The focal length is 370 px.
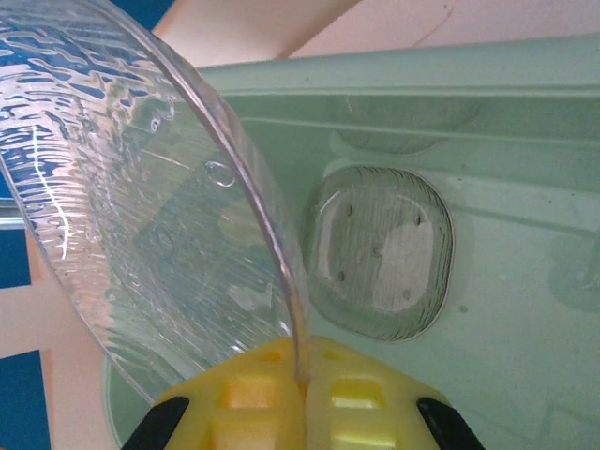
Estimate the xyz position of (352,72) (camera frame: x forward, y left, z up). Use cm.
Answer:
(11.9, -1.7, 4.9)

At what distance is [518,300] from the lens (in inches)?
10.03

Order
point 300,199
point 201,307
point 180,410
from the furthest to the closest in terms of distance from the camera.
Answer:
point 300,199
point 201,307
point 180,410

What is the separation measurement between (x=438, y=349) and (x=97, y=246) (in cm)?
25.7

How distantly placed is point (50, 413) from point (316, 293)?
1.725 ft

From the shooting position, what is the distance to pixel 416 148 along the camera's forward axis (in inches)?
11.78

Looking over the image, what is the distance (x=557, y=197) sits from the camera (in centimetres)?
23.9

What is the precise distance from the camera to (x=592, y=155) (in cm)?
22.7

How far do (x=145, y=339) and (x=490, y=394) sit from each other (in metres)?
0.248

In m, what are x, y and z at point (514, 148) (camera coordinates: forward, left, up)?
(0.254, -0.150, 0.053)

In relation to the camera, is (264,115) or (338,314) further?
(338,314)

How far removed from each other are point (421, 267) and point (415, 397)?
247 mm

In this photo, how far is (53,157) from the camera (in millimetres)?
142

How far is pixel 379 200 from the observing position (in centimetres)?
32.0

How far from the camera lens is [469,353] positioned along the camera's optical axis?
27.7cm

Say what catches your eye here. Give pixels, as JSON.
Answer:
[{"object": "clear plate", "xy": [141, 206]}]

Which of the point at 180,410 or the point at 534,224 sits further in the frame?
the point at 534,224

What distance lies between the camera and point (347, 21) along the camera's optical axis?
341 mm
